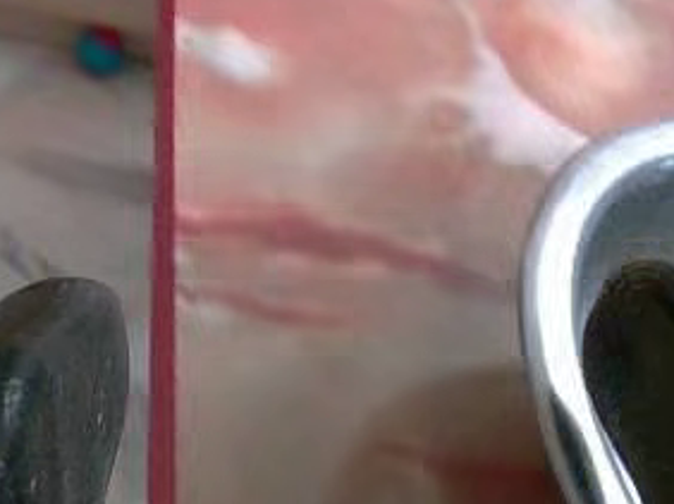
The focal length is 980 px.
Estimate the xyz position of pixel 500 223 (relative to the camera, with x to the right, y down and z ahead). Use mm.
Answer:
(33, -6, 200)

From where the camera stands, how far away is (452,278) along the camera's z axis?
0.18 m

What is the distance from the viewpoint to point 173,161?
181 mm

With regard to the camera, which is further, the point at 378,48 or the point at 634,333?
the point at 378,48

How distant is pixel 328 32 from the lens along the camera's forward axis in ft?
0.73

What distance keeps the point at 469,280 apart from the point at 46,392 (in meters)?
0.12

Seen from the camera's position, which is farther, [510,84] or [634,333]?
[510,84]

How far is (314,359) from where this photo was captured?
162mm

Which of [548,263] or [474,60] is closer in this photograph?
[548,263]

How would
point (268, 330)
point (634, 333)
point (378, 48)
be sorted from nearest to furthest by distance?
1. point (634, 333)
2. point (268, 330)
3. point (378, 48)

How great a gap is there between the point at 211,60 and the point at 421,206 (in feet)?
0.18

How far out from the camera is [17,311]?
8.3 cm

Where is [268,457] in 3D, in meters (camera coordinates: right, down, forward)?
(-0.010, 0.032, 0.148)

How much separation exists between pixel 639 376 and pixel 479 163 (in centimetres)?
11.8

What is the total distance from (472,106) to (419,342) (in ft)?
0.23

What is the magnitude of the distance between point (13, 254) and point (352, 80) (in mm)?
918

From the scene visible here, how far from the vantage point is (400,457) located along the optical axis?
0.16m

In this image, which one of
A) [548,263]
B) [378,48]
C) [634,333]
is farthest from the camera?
[378,48]

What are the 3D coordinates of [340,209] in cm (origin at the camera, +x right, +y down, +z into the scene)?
(0.1, -0.8, 18.7)

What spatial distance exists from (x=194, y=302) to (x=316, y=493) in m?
0.04

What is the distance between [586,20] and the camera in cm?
26.3

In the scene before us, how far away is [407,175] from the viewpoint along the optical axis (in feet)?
0.66

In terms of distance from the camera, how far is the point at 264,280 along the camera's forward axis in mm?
170
